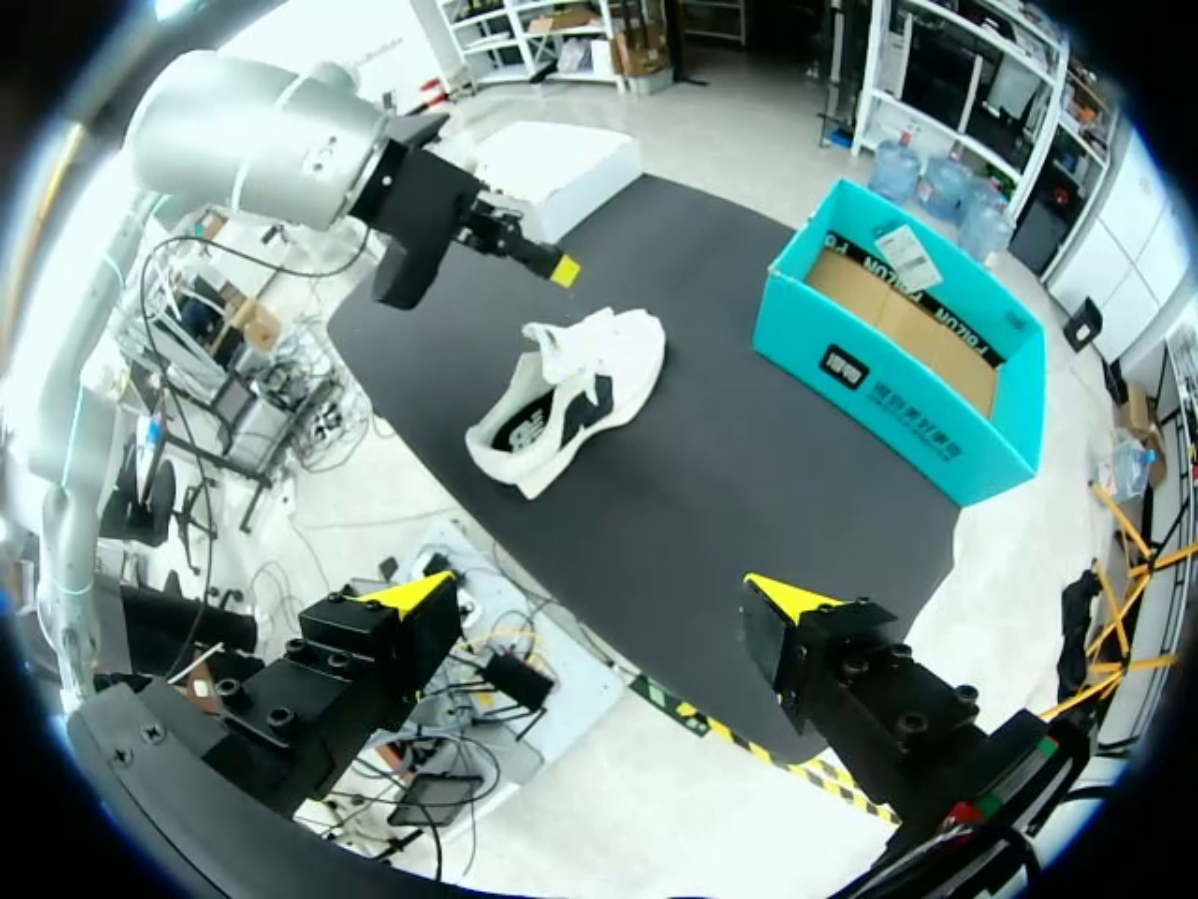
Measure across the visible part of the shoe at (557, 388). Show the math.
Physical size ≈ 14.7 cm
Endpoints: (517, 366), (622, 424)
Size in the image = √((622 - 517)² + (424 - 366)²) = 120 px
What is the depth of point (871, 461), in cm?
42.8
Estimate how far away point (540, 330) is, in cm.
39.1
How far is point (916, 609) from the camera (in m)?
0.35
